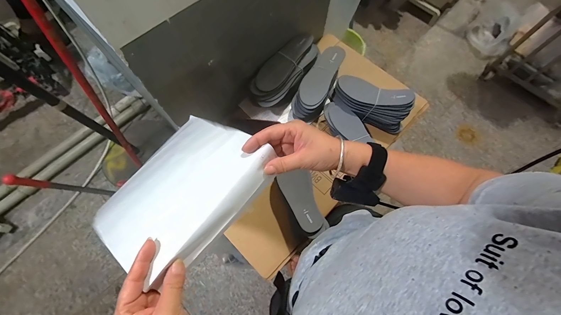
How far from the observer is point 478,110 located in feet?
5.09

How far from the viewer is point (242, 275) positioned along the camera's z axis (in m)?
1.17

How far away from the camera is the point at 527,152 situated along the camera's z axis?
138.2cm

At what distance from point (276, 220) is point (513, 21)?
2.47m

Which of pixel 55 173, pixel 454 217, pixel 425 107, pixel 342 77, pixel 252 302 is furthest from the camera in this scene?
pixel 55 173

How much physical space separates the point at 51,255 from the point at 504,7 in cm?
331.7

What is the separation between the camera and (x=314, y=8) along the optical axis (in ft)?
2.41

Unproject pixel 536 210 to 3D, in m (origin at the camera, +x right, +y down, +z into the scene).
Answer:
(0.199, 0.041, 0.186)

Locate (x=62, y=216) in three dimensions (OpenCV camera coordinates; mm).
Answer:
(-1141, 307, 1255)

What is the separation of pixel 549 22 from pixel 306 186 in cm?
205.0

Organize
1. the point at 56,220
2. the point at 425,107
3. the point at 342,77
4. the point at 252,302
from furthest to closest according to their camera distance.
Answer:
1. the point at 56,220
2. the point at 252,302
3. the point at 425,107
4. the point at 342,77

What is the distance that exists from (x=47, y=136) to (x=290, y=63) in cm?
159.3

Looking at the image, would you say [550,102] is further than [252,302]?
Yes

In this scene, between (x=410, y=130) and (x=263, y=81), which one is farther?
(x=410, y=130)

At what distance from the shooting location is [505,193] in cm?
24.3

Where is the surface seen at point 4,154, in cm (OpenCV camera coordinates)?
(-162.7, -1.6, 141.2)

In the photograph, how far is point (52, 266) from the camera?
3.810 feet

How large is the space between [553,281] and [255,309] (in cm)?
117.7

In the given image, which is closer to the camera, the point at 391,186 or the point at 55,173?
the point at 391,186

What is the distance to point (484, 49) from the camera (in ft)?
5.84

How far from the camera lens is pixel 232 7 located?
53.3cm

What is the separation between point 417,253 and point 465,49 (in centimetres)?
225.2

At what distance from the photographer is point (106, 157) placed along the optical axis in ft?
4.36
